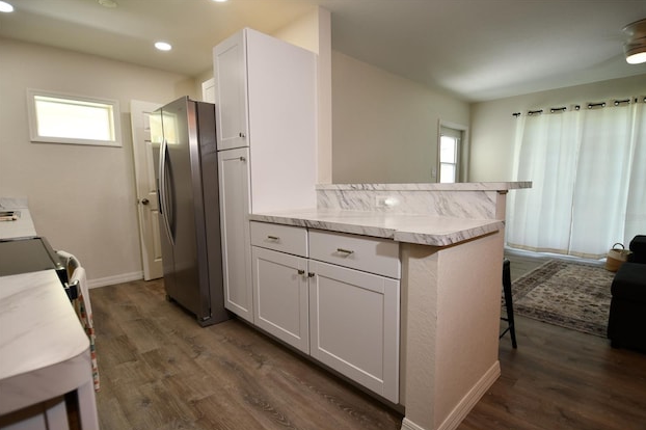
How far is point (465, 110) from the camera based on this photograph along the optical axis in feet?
18.0

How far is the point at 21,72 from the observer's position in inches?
116

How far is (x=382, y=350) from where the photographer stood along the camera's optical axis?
4.73 ft

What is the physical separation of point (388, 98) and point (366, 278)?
3153 mm

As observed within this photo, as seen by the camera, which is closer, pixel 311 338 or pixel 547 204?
pixel 311 338

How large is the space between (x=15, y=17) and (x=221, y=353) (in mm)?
3077

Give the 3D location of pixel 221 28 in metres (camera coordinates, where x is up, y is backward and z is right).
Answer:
(1.65, -2.80, -0.90)

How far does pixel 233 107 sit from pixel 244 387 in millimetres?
1822

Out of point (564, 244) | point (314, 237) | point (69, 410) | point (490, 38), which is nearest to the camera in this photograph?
point (69, 410)

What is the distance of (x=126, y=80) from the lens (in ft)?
11.5

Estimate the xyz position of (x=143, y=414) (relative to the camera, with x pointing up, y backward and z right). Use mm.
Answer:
(-992, -1557, -888)

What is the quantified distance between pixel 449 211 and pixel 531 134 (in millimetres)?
4156

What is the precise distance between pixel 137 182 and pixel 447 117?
4512 mm

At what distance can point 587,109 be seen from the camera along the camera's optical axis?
4.34 meters

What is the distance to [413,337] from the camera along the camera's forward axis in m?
1.31

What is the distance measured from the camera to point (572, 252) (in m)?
4.49

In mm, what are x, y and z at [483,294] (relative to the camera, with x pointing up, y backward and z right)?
(-406, -1586, 820)

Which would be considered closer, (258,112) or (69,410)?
(69,410)

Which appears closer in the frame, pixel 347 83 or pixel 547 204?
pixel 347 83

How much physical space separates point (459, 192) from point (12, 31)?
3.88 meters

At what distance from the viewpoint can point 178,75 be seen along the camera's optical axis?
3.88m

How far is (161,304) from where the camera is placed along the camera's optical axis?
294 cm

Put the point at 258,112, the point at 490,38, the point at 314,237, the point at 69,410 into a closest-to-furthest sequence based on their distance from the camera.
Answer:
the point at 69,410 < the point at 314,237 < the point at 258,112 < the point at 490,38
